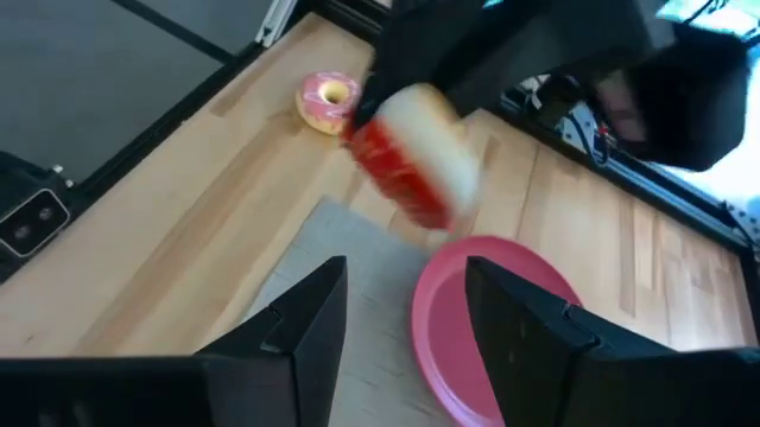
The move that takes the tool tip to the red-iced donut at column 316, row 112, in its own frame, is 8 cm to the left, 1 cm up and 33 cm forward.
